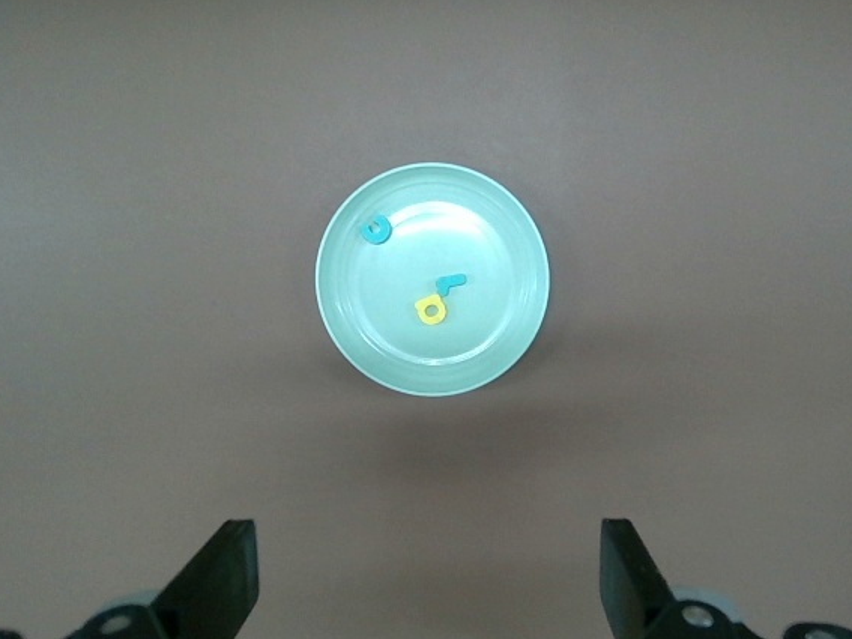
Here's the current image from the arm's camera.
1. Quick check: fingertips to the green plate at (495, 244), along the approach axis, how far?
Around 0.352 m
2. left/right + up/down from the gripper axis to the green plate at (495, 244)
Right by 0.034 m; up by 0.090 m
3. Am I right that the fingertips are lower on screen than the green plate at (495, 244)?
Yes
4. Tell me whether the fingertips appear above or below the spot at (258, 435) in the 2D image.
Below
